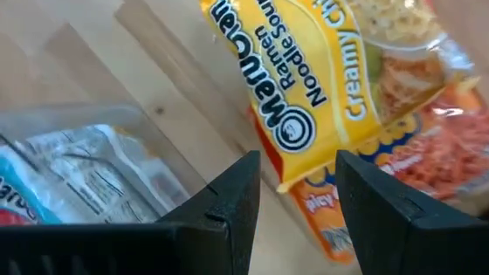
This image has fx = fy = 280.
Suppose you drive the end effector forward by 20 mm. Would you still come up short of the orange-red packet at (x=427, y=167)? Yes.
Work out where to send the fingers, relative to themselves, to reach the loose yellow Maruchan packet at (x=323, y=75). 11 mm right, 27 mm up and 42 mm forward, gripper frame.
Quick one: lateral offset from the jaws to the orange-red packet at (x=427, y=167)? 72 mm right or so.
